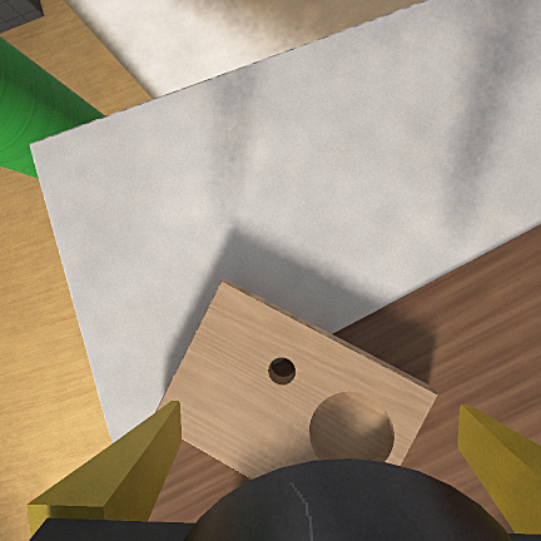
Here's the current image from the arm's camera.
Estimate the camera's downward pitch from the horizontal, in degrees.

84

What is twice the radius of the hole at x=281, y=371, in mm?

12

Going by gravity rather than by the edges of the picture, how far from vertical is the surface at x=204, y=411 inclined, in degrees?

90

